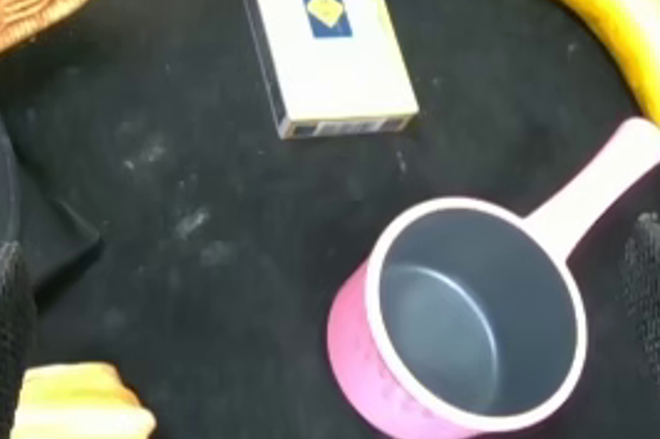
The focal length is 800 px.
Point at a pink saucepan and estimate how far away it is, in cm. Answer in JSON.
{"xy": [457, 323], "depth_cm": 33.9}
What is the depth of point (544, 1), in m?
0.42
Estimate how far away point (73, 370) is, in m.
0.27
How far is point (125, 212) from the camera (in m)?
0.32
